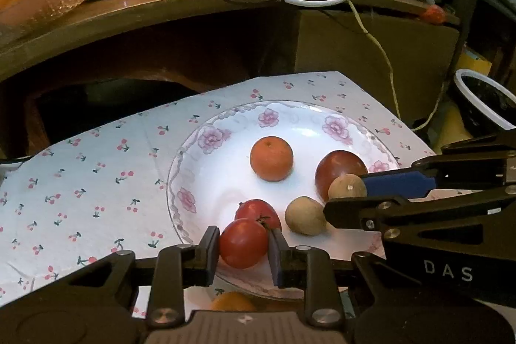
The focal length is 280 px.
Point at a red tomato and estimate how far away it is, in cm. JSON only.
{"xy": [243, 240], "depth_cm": 14.1}
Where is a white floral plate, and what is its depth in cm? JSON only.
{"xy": [212, 175], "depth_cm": 22.1}
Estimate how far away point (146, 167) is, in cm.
24.3
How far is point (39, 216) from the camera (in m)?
0.200
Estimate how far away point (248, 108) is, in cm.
24.7
